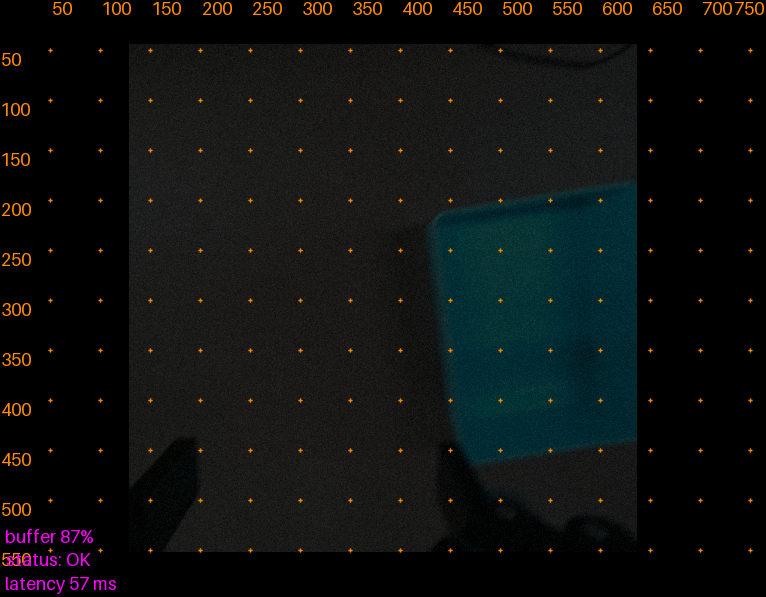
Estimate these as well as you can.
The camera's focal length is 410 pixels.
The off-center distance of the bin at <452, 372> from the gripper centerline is 14.4cm to the right.
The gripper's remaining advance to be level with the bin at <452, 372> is 34.0cm.
